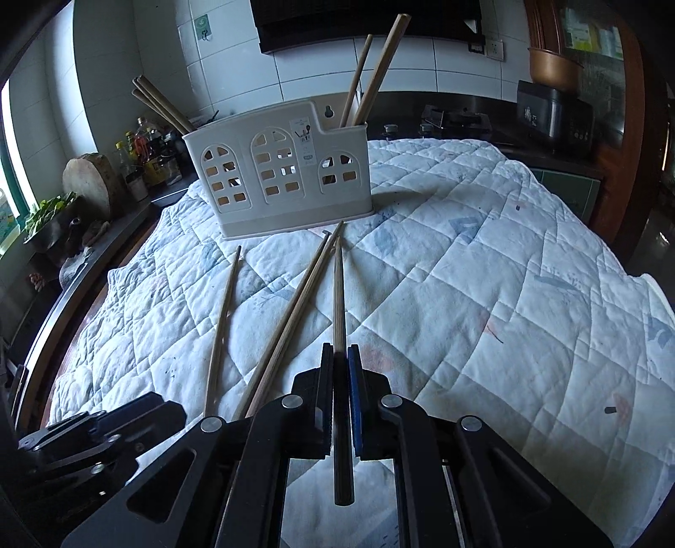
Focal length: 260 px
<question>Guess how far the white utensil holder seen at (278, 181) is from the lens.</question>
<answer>Around 252 mm.</answer>
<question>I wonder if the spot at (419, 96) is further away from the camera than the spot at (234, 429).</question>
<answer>Yes.</answer>
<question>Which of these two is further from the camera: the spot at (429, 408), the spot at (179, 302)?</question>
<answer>The spot at (179, 302).</answer>
